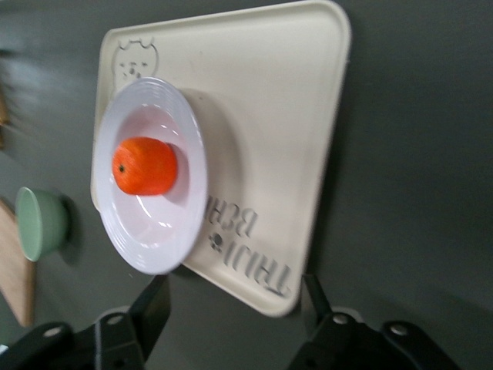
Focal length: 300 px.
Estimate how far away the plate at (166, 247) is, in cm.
33.1
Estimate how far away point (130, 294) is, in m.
0.439
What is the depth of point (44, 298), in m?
0.670
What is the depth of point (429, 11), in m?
0.192
